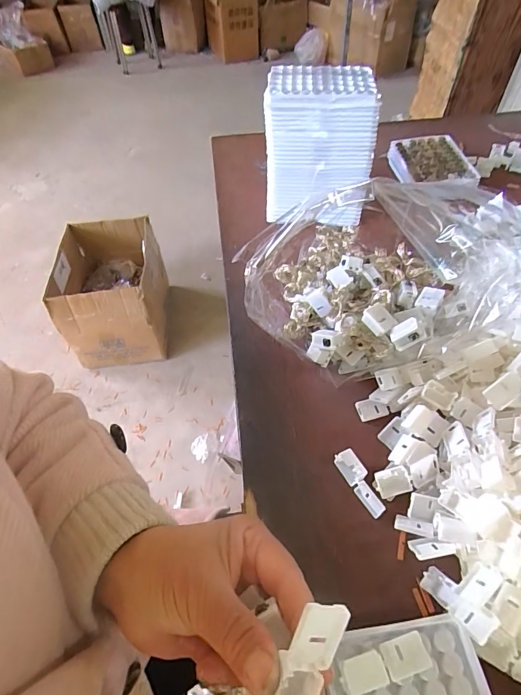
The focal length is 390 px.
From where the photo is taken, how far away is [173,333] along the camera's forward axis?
1.443 meters

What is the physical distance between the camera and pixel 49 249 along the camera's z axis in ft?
5.485

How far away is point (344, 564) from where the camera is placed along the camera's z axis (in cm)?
30.0

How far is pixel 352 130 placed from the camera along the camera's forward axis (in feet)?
1.482

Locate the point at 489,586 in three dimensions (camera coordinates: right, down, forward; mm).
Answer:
(145, 152, 247)

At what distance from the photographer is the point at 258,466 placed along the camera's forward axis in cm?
34.7

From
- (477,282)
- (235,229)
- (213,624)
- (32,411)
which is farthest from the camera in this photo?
(235,229)

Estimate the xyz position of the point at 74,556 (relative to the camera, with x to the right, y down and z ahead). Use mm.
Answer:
(-110, 123, 230)

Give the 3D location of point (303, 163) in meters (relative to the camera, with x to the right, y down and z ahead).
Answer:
(0.054, -0.232, 0.489)

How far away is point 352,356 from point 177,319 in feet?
3.780

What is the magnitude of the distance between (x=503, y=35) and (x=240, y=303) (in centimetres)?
123.2

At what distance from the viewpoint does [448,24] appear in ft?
3.988

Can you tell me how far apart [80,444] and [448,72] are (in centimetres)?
147.1

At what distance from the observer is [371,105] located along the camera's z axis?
1.392ft

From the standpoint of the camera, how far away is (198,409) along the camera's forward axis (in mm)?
1197

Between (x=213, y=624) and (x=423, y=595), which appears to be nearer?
(x=213, y=624)

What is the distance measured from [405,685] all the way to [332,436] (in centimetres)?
17.2

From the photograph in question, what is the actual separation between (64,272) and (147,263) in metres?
0.265

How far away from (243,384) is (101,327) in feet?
2.842

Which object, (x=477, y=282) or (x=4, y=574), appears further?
(x=477, y=282)

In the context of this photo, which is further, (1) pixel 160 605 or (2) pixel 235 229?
(2) pixel 235 229

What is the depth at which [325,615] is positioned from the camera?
0.511 ft

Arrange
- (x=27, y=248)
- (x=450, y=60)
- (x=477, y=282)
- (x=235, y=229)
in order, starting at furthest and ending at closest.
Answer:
(x=27, y=248)
(x=450, y=60)
(x=235, y=229)
(x=477, y=282)
